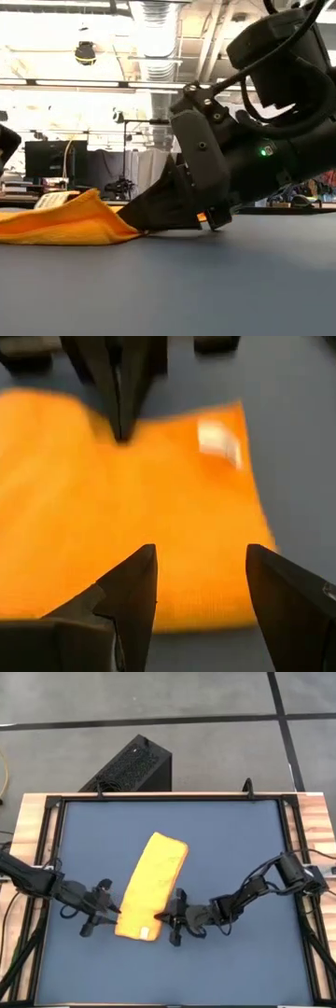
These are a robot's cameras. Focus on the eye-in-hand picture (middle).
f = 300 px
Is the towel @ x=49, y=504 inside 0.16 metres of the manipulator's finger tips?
Yes.
